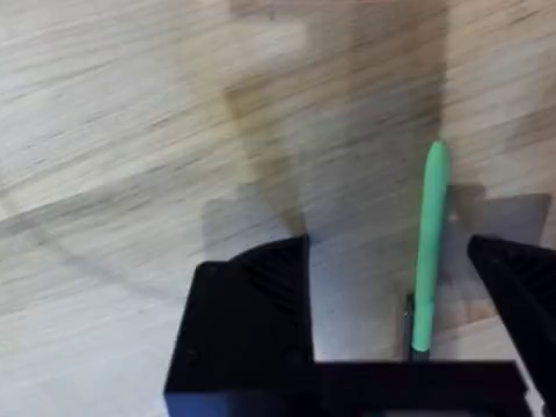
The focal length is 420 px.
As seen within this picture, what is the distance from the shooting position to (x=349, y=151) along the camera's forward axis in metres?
0.188

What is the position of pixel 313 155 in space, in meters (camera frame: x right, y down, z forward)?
(0.016, -0.024, 0.189)

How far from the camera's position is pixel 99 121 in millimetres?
182

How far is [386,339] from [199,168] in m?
0.137

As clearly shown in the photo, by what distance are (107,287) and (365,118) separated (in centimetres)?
14.9

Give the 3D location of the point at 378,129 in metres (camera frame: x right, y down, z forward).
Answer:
(0.044, -0.035, 0.185)

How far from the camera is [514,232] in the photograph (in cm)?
20.6

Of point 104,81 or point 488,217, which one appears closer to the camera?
point 104,81

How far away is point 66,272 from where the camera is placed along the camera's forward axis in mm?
210

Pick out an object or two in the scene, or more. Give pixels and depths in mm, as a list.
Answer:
- light green pen (430,244): 199 mm

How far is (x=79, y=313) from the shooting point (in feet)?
0.719

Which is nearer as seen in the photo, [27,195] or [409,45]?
[409,45]

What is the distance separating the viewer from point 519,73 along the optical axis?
17.6cm

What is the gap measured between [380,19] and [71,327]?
209 mm

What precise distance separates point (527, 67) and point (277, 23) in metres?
0.107

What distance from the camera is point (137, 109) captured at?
18.0 cm

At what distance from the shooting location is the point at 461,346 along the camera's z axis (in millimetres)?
233

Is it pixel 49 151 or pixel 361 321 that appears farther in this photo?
pixel 361 321
